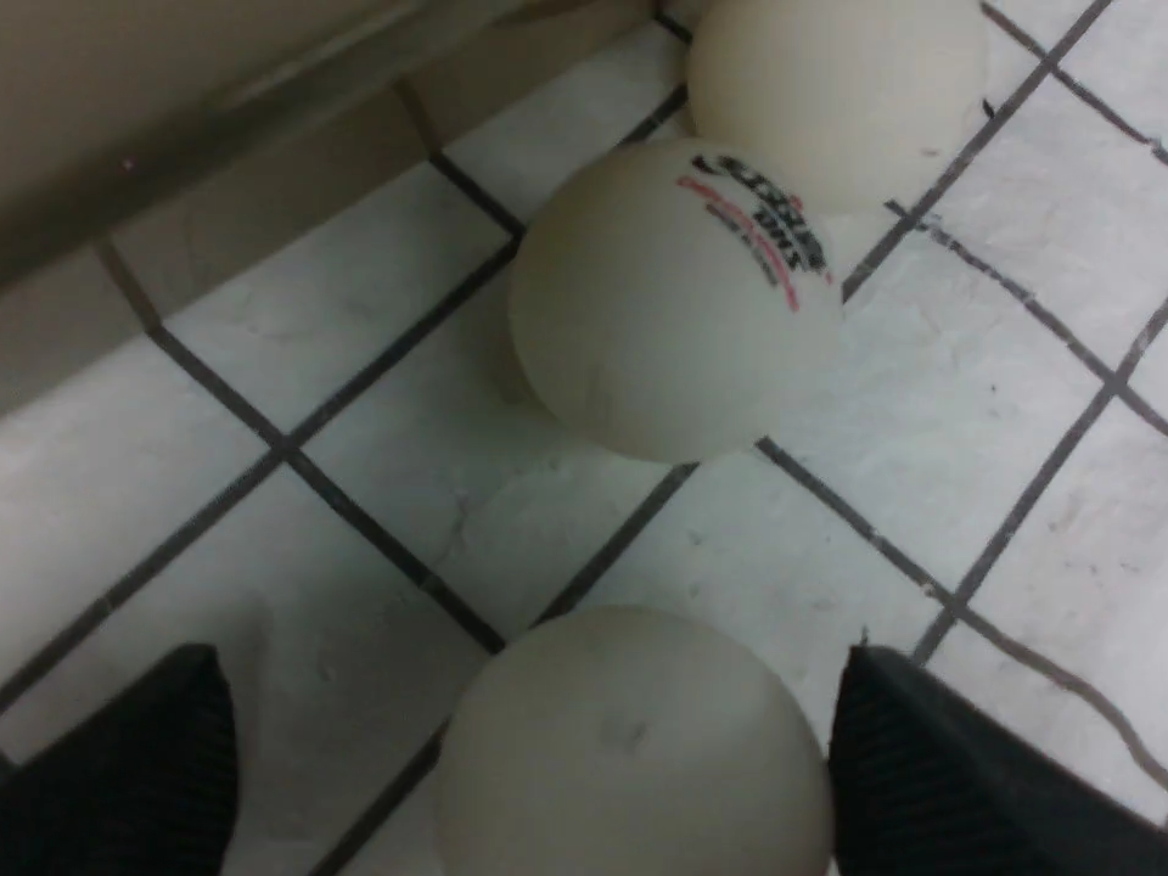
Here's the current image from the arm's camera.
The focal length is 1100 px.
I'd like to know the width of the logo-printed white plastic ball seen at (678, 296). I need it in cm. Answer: Roughly 3.7 centimeters
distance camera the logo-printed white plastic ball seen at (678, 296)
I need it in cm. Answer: Roughly 12.1 centimeters
